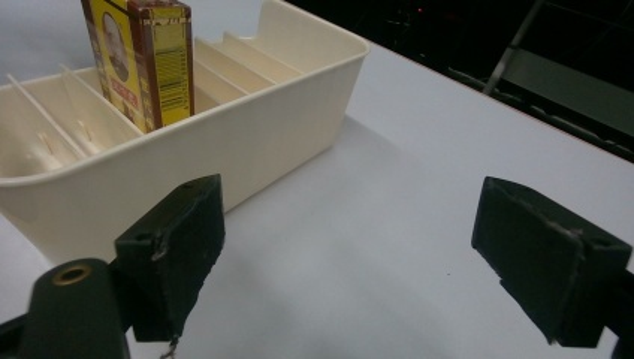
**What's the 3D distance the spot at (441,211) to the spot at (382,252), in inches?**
2.8

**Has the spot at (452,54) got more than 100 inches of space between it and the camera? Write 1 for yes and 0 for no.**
0

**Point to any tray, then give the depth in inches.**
(262,127), 7.2 inches

